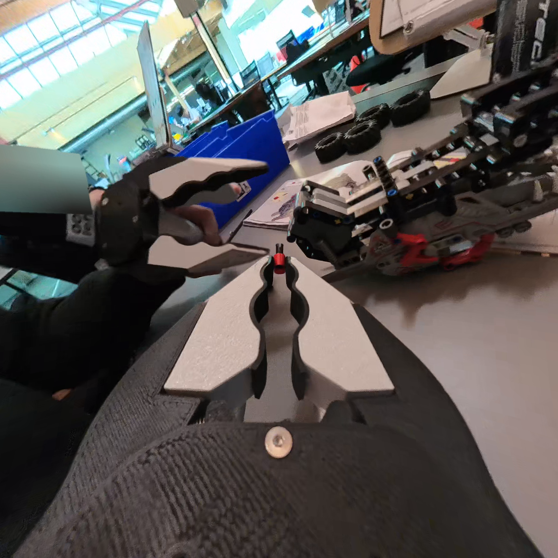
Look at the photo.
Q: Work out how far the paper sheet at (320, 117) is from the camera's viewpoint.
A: 19.0 inches
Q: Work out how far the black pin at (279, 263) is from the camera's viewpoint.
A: 5.5 inches
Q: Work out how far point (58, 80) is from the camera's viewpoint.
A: 171.4 inches
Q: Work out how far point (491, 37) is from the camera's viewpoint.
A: 14.3 inches
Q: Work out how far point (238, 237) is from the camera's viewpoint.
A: 15.5 inches
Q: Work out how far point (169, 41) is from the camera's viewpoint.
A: 182.6 inches
